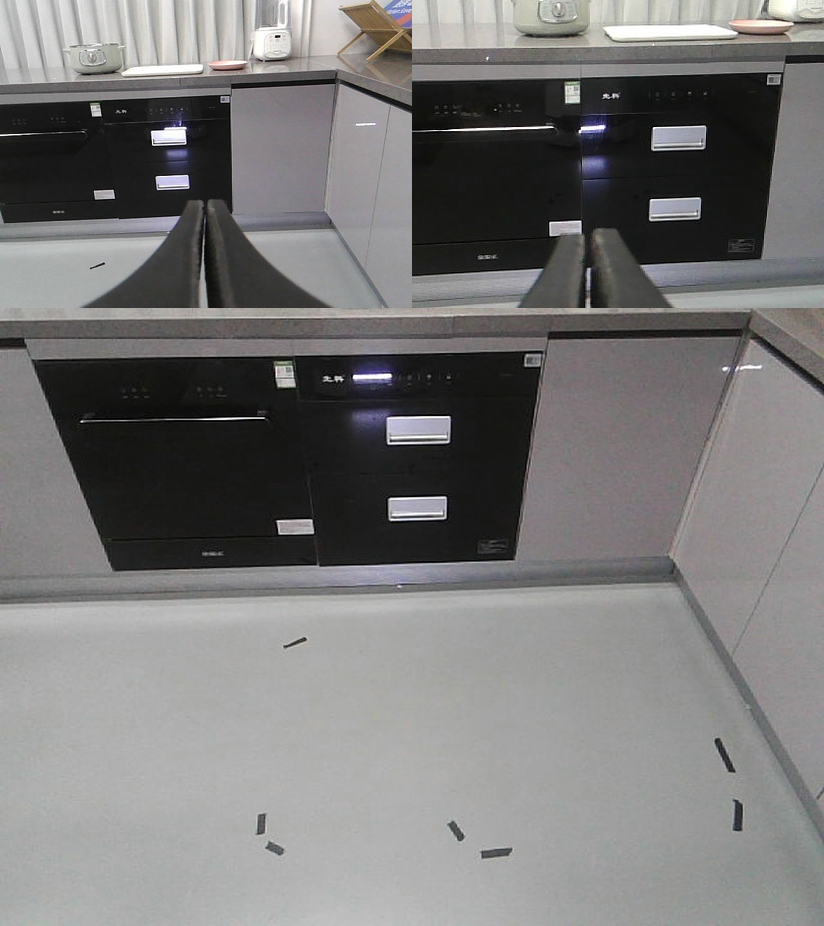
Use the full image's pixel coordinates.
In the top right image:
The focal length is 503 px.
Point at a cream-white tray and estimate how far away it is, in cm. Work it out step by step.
Location: (669, 31)
Endpoints: (605, 34), (735, 32)
Size in the image = sqrt((735 - 605)^2 + (34 - 32)^2) = 130 px
Real size ≈ 39.1 cm
Depth = focal length * real size / size in the image = 503 * 39.1 / 130 = 151.3 cm
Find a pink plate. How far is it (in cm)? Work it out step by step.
Location: (760, 25)
Endpoints: (730, 27), (790, 27)
Size in the image = 790 - 730 = 60 px
Real size ≈ 17.8 cm
Depth = focal length * real size / size in the image = 503 * 17.8 / 60 = 149.2 cm
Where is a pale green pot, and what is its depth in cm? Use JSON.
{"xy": [552, 11], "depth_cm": 149.9}
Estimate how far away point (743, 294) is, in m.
1.68
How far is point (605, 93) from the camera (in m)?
1.44
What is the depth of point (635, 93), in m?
1.45
